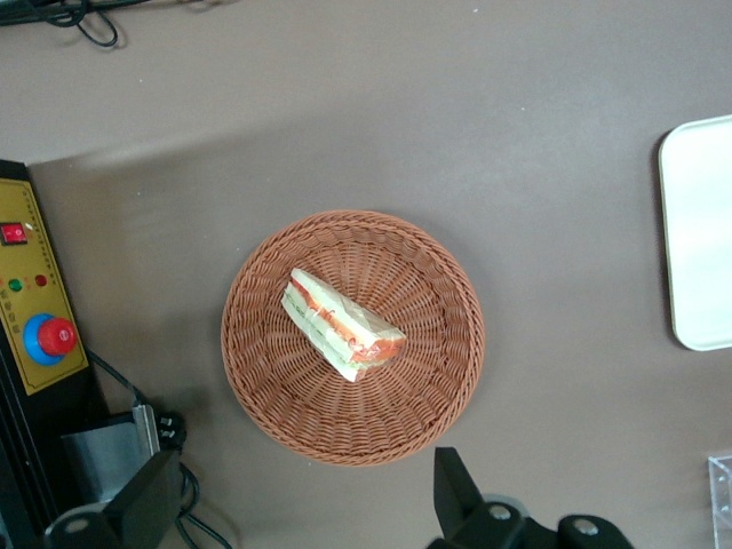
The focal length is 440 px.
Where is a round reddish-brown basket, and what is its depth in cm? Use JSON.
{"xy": [380, 260], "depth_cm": 51.8}
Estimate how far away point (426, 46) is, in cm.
49.9
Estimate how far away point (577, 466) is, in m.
0.56
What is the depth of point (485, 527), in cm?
9.8
